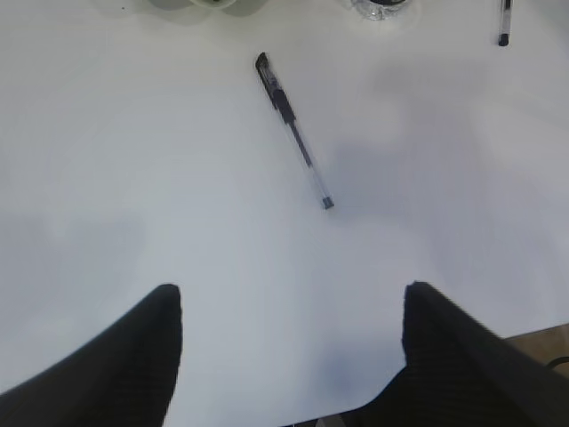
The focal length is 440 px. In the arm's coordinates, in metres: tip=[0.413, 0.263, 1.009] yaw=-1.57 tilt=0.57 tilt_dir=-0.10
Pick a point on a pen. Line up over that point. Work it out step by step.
Pen: pixel (276, 92)
Where the gripper would land: (269, 297)
Offset right in the picture ≈ 0.002 m
Offset up in the picture ≈ 0.175 m
Picture right, in the arm's axes = (cos(yaw), sin(yaw)) = (cos(-1.57), sin(-1.57)) = (0.001, -1.000)
Picture up, in the arm's axes = (-sin(yaw), cos(yaw)) = (1.000, 0.001)
Move = offset right · picture right + offset up · picture up = 0.002 · (0.001, -1.000) + 0.175 · (1.000, 0.001) = (0.175, -0.002) m
New position = tip + move = (0.413, 0.263) + (0.175, -0.002) = (0.588, 0.261) m
Length of the move = √(0.175² + (-0.002)²) = 0.175 m
Lined up to begin with (within 0.02 m)? 0.175 ≥ 0.02, so no
